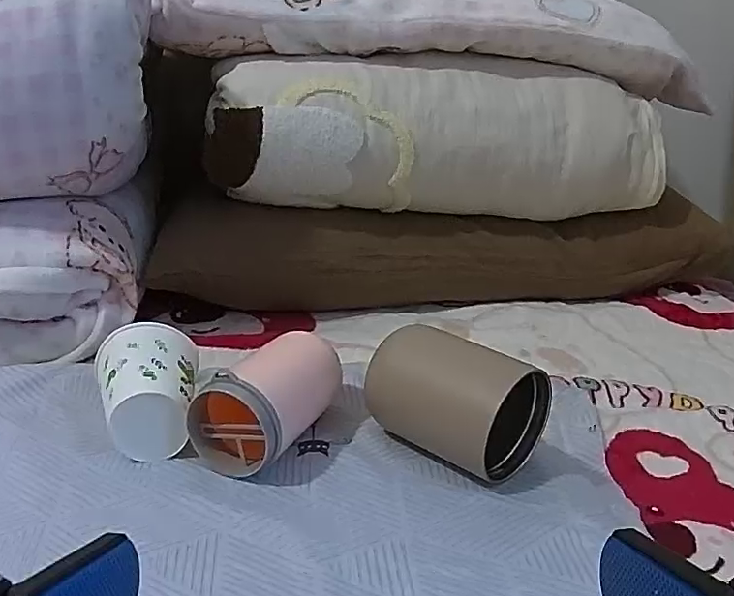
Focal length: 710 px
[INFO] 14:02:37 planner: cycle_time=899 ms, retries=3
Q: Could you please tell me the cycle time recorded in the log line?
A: 899 ms
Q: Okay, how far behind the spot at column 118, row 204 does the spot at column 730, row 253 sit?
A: 5.3 inches
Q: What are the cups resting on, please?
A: A pale, patterned cloth
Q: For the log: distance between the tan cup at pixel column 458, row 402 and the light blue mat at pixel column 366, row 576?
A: 4.8 inches
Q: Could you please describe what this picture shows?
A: Three cup-like containers rest on a pale cloth in front of stacked pillows and folded bedding, with two blue gripper tips at the bottom edge.
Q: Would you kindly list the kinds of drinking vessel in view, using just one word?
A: Cups
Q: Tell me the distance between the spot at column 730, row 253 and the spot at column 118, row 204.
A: 27.3 inches
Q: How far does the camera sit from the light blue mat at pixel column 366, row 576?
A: 13.7 inches
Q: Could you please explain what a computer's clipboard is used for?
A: It temporarily holds copied or cut data so that it can be pasted elsewhere.
